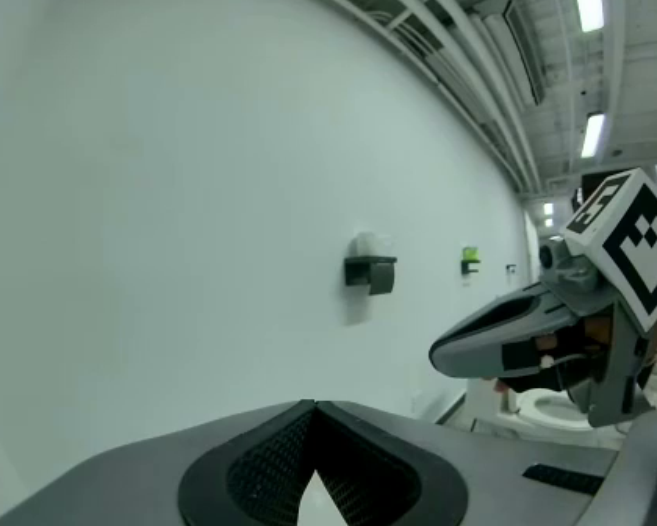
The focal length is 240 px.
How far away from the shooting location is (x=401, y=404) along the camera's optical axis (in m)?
0.991

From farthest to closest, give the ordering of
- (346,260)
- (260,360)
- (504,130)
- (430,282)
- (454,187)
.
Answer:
(504,130)
(454,187)
(430,282)
(346,260)
(260,360)

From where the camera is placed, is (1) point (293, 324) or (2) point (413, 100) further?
(2) point (413, 100)

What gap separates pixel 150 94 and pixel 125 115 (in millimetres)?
86

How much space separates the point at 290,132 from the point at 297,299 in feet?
1.708

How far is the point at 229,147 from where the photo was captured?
56.6cm

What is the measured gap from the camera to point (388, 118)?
1059 mm

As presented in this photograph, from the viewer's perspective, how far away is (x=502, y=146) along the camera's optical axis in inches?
95.01

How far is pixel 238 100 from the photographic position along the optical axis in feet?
1.921

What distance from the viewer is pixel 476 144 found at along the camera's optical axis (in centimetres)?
207.6

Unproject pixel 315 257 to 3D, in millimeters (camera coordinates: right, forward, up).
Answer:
(-40, 725, 17)

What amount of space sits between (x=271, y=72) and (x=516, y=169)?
382.0 centimetres

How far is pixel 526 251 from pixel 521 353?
525.0 cm

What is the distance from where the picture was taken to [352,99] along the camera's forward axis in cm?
90.4

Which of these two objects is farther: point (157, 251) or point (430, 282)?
point (430, 282)

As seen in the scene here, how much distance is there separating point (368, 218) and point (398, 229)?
0.641ft

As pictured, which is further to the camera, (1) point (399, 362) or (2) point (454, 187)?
(2) point (454, 187)

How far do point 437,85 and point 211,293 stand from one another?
6.369ft

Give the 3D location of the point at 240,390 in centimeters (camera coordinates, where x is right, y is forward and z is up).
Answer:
(-22.6, 53.3, -32.9)

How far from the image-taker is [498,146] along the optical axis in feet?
7.951

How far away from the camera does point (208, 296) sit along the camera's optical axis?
0.508 metres

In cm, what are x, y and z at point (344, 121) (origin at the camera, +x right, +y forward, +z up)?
(6.9, 86.0, 55.0)

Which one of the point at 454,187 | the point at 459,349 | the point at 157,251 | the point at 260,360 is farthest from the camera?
the point at 454,187
